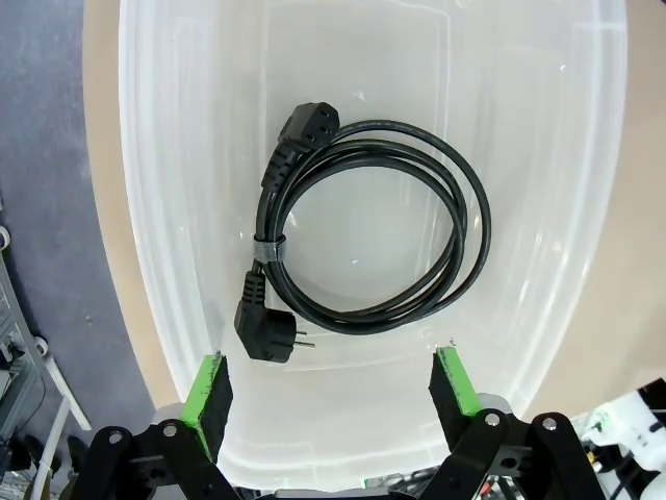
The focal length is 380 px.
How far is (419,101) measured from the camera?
22.0 centimetres

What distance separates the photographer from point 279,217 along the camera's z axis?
0.215 metres

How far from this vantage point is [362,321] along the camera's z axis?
0.267 m

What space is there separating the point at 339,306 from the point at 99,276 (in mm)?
1169

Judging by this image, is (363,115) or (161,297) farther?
(363,115)

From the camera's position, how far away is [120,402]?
138.7 cm

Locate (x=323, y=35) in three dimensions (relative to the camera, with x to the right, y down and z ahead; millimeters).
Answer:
(-5, -128, 194)

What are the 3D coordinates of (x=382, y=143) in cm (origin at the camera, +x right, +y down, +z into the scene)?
(2.9, -6.6, 21.3)

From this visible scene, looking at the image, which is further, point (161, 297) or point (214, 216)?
point (214, 216)

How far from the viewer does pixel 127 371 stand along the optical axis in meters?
1.315

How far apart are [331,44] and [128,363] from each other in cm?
147.2

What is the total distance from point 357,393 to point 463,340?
0.114 metres

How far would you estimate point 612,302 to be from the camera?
14.79 inches

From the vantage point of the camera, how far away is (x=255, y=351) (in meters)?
0.242

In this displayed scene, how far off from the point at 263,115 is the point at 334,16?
0.241ft

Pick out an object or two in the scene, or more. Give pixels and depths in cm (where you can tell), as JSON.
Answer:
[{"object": "coiled black power cord", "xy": [486, 224]}, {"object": "angled plug", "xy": [262, 331], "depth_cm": 23.7}, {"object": "clear plastic bin", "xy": [155, 209]}, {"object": "small tie", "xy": [270, 251]}]

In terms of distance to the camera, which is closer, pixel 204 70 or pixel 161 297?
pixel 161 297

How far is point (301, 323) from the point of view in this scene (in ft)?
0.926
